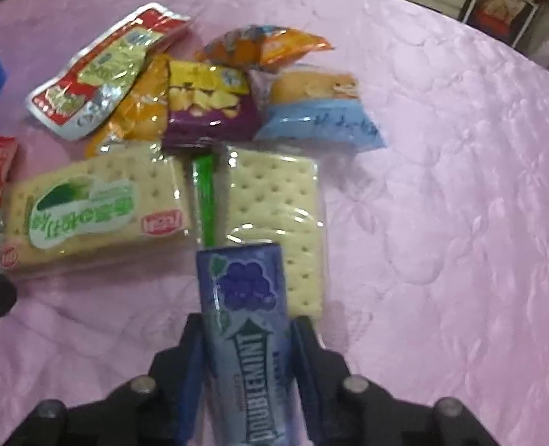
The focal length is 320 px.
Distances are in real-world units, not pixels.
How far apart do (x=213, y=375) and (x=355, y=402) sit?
0.156 feet

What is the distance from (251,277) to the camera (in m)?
0.097

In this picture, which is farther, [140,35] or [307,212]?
[140,35]

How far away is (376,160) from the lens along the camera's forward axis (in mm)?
172

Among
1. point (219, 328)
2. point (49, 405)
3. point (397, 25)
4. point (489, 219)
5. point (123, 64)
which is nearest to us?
point (49, 405)

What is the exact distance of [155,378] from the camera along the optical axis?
77 millimetres

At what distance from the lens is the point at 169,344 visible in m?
0.122

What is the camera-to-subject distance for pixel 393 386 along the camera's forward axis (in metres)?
0.121

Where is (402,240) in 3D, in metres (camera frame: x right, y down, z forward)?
(0.064, 0.008, 0.152)

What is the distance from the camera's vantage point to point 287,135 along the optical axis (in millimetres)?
151

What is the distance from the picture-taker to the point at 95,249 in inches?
4.94

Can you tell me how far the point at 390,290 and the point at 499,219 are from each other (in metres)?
0.095

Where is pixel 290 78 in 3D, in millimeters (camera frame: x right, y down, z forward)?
(10, -82, 170)

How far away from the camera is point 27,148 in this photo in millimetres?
161

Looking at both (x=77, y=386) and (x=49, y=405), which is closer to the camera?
(x=49, y=405)

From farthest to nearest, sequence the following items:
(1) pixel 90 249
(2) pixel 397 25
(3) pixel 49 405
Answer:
(2) pixel 397 25, (1) pixel 90 249, (3) pixel 49 405

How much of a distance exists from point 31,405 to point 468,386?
209 millimetres

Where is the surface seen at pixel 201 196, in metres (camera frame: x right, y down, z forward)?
(-0.032, -0.012, 0.141)

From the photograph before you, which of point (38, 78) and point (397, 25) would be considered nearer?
point (38, 78)

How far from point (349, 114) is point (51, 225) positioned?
154 mm

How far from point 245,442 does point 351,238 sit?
0.100 metres

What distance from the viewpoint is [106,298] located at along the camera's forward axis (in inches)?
5.01

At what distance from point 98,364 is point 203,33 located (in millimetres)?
235
